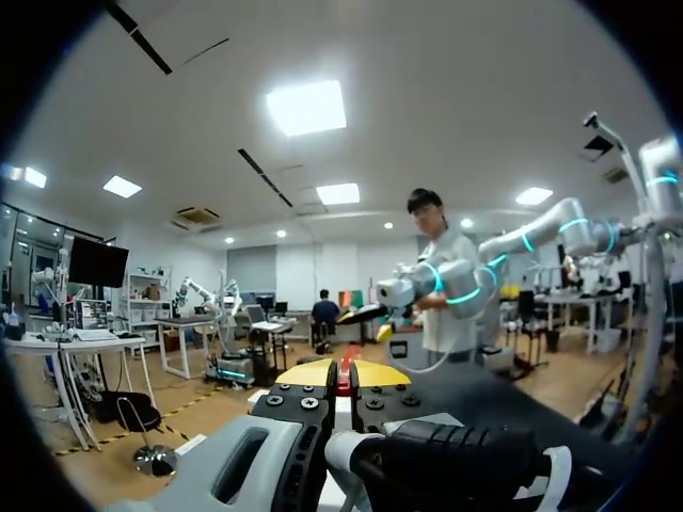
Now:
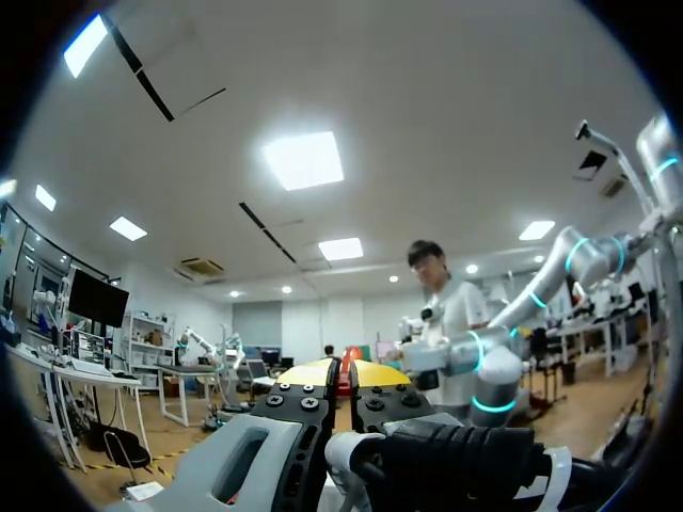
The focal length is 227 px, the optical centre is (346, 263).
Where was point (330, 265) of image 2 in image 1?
[326, 209]
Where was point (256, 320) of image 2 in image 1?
[251, 265]
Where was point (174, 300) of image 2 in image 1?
[170, 251]
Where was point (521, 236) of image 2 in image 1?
[518, 199]
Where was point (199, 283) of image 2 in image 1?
[194, 231]
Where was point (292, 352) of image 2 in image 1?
[287, 296]
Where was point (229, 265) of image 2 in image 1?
[226, 211]
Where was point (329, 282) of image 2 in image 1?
[324, 226]
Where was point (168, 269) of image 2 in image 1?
[163, 221]
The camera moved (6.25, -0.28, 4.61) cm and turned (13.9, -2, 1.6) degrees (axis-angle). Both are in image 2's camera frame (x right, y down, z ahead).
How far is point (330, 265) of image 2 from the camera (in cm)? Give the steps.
Same point in image 1: (326, 209)
Lens distortion: small
With the camera's turn undone = (326, 209) rotated by (-13.9, 2, -1.6) degrees = (334, 266)
Parallax in x = 334 - 330 = 4 px, too small to triangulate
Estimated depth ≈ 405.3 cm
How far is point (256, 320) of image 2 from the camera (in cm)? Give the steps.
Same point in image 1: (251, 265)
Lens distortion: too large to triangulate
Estimated depth ≈ 541.0 cm
